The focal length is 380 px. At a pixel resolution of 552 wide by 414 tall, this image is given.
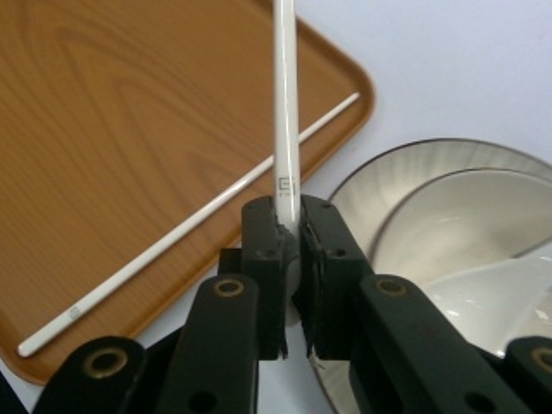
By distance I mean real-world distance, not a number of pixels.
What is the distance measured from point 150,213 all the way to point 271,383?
115 mm

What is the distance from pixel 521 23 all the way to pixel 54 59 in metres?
0.345

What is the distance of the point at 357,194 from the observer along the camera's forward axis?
0.211 m

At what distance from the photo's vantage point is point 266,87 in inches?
9.94

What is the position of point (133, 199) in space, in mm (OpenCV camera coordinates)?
(-85, -5, 218)

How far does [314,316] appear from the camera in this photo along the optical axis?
0.080m

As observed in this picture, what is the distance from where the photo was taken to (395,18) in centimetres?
28.8

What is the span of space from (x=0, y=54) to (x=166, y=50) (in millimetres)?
113

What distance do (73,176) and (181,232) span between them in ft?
0.251

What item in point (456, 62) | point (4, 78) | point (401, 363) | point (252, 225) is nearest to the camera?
point (401, 363)

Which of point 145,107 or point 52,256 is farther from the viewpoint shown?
point 145,107

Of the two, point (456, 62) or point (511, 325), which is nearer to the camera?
point (511, 325)

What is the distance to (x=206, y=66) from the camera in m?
0.255

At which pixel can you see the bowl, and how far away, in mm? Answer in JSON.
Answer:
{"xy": [478, 226], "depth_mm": 193}

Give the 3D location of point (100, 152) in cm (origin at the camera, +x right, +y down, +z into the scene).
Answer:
(-10.9, -3.4, 22.6)

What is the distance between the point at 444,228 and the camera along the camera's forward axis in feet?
0.660

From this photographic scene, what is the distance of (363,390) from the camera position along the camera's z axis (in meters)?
0.071

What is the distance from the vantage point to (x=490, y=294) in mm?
174
